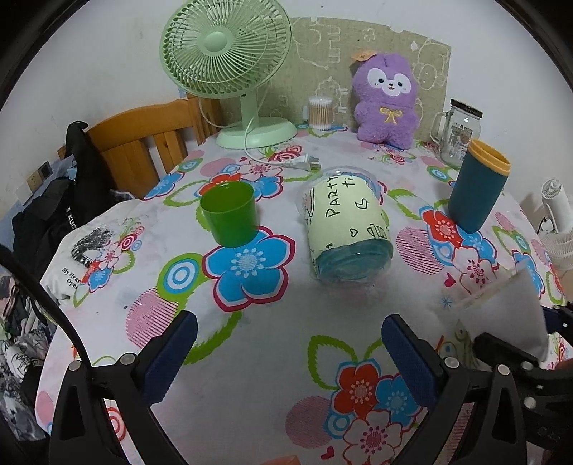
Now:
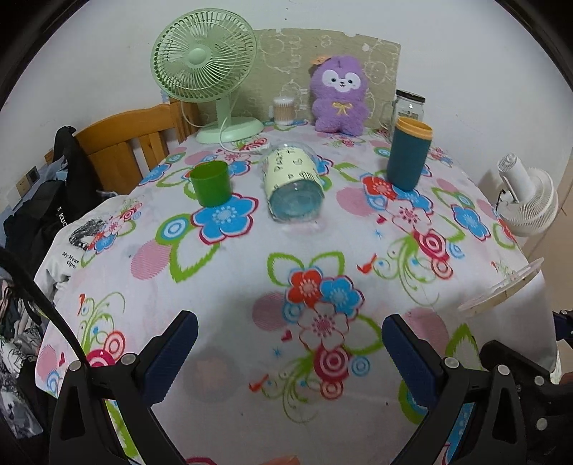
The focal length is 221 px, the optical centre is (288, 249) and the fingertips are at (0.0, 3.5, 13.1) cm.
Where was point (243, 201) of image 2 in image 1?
[274, 242]
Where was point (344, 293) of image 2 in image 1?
[403, 398]
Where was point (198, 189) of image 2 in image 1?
[213, 220]
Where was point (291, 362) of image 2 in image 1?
out of view
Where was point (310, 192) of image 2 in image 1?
[377, 253]
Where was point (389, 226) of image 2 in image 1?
[458, 291]
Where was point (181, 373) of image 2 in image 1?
out of view
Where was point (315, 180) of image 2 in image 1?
[387, 237]
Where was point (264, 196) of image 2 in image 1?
[304, 239]
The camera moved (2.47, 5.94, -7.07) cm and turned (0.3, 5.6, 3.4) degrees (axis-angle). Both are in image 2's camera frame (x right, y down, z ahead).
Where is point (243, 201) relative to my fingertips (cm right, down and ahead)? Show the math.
Same point in image 1: (274, 242)
Lens distortion: small
Corrected for the turn = (274, 242) rotated by (-0.3, -5.6, -3.4) degrees = (252, 245)
Shift in y = 245 - 201 = 44 px
Pixels from centre = 245 - 249 = -4 px
Depth = (focal length * move down - pixels from centre * move ahead) / shift = (221 * 5.94 - (-4) * (-7.07)) / 44 = (1312.74 - 28.28) / 44 = 1284.46 / 44 = 29.2 cm
Right of the camera ≈ -6.2 cm
Down from the camera ≈ -6.6 cm
Offset = (right, down, depth) - fingertips = (-6.2, -6.6, 29.2) - (0.0, 3.5, 13.1) = (-6.2, -10.1, 16.1) cm
Is that point where the fingertips would close? no
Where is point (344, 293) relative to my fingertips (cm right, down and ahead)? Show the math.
Same point in image 1: (403, 398)
Lens distortion: too large to triangulate
Estimated depth ≈ 19.1 cm
Right of the camera ≈ 5.0 cm
Down from the camera ≈ 4.0 cm
Offset = (right, down, depth) - fingertips = (5.0, 4.0, 19.1) - (0.0, 3.5, 13.1) = (5.0, 0.5, 6.0) cm
Is that point where the fingertips would close? no
